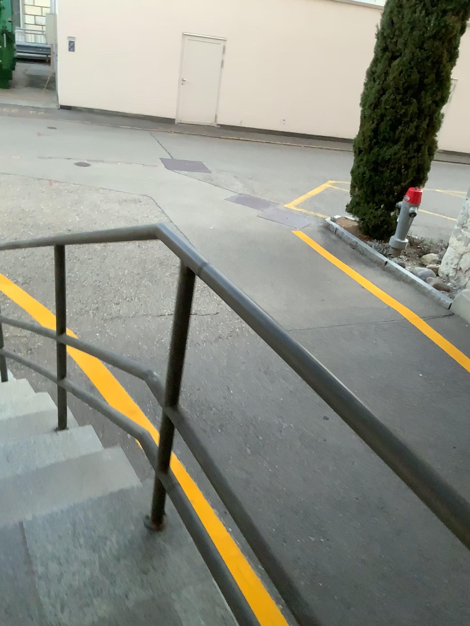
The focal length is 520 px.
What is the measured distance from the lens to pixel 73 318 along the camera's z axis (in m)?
4.41

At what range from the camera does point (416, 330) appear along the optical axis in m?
4.93

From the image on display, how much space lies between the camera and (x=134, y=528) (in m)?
1.60

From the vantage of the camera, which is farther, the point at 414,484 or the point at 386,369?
the point at 386,369

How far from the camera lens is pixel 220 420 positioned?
11.3ft

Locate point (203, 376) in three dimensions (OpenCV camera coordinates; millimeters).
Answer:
(-228, 519, 3846)

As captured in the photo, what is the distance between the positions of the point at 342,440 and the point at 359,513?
0.59 metres

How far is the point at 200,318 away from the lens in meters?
4.55

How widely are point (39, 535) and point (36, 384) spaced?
2012mm

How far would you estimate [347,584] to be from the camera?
254 centimetres

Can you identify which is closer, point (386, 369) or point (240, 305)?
point (240, 305)

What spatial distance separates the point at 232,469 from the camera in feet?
9.96

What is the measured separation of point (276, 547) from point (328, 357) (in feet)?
6.37

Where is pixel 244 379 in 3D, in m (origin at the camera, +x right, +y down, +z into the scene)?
(0.08, 0.54, 3.86)

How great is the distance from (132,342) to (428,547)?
8.09 ft

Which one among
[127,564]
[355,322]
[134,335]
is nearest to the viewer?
[127,564]

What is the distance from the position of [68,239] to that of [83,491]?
2.89ft

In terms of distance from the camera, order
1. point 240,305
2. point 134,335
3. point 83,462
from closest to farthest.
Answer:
point 240,305, point 83,462, point 134,335

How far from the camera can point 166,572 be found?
1.49m

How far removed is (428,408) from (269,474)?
1452 millimetres

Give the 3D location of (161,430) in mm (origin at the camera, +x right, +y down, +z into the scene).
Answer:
(-200, 342, 1436)

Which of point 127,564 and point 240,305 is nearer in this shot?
point 240,305

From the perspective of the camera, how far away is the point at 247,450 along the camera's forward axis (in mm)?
3242
